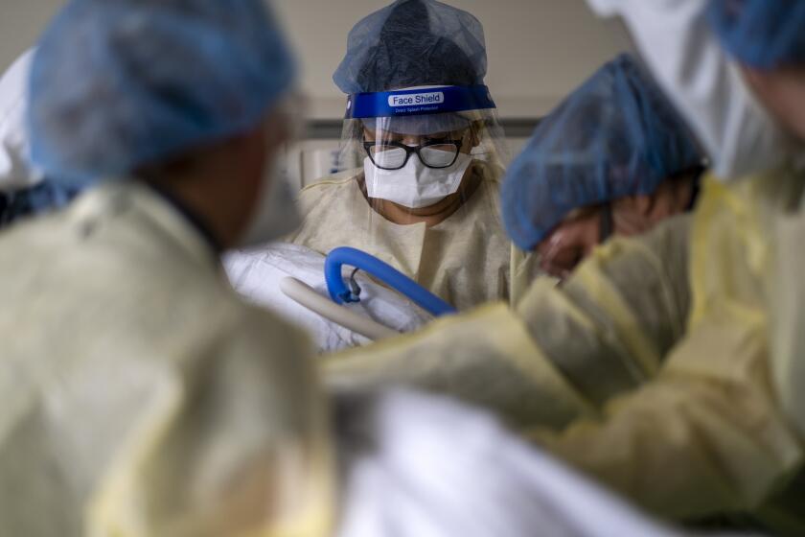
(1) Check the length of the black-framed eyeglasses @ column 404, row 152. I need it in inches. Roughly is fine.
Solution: 6 inches.
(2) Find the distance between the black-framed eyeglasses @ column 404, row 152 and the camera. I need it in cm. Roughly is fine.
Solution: 195 centimeters.
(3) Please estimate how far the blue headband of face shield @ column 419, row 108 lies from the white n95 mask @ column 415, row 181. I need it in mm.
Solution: 112 millimeters.
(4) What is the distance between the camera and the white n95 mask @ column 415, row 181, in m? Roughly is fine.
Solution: 1.95 meters.
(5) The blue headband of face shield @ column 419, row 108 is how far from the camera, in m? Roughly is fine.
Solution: 1.95 meters.
